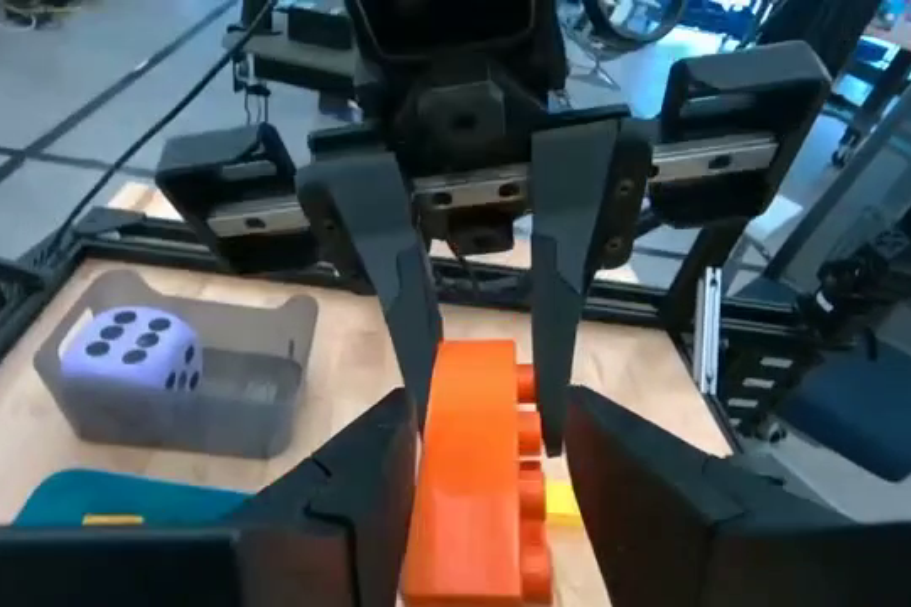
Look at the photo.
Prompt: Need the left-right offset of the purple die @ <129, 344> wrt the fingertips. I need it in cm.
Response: The side offset from the fingertips to the purple die @ <129, 344> works out to 24.9 cm to the left.

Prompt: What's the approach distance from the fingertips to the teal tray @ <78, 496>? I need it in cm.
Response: In the pointing direction, the distance still to close between the jaws and the teal tray @ <78, 496> is 19.7 cm.

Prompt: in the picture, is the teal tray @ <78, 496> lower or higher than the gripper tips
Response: In the picture, the teal tray @ <78, 496> appears lower than the gripper tips.

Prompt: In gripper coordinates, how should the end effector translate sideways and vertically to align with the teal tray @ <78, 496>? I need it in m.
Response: The in-plane displacement from the gripper axis to the teal tray @ <78, 496> amounts to 0.248 m to the left and 0.183 m down.

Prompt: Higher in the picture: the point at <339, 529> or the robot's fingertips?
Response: The robot's fingertips are higher in the picture.

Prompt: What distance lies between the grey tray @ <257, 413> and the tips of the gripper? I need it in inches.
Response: The grey tray @ <257, 413> sits 13.7 in from the gripper's fingertips.

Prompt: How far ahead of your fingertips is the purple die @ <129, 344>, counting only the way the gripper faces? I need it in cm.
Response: Looking down the gripper's axis, the fingertips are behind the purple die @ <129, 344> by 28.8 cm.

